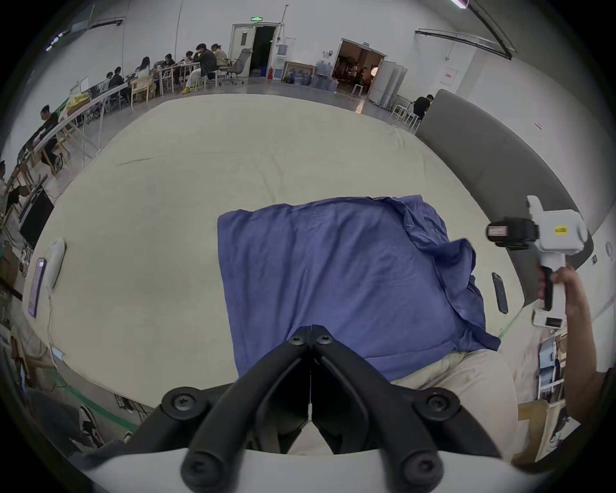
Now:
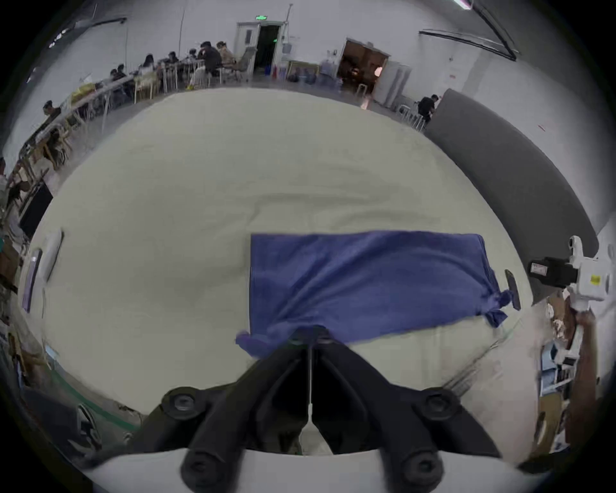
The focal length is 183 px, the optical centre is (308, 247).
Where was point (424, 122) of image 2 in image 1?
[419, 122]
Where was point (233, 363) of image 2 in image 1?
[213, 355]
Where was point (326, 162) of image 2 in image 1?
[306, 174]
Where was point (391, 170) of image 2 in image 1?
[372, 178]
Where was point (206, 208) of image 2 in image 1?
[193, 223]
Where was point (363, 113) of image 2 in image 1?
[352, 117]
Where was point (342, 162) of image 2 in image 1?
[321, 172]
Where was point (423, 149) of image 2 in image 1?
[412, 152]
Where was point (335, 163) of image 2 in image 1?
[314, 174]
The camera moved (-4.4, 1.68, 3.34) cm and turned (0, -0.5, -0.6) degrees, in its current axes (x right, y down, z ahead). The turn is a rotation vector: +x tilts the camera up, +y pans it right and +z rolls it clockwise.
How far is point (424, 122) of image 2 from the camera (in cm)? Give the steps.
Match in image 1: (419, 122)
Lens distortion: too large to triangulate
Estimated depth ~ 387.4 cm
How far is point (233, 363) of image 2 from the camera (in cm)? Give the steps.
Match in image 1: (213, 355)
Lens distortion: too large to triangulate
Estimated depth ~ 16.1 cm
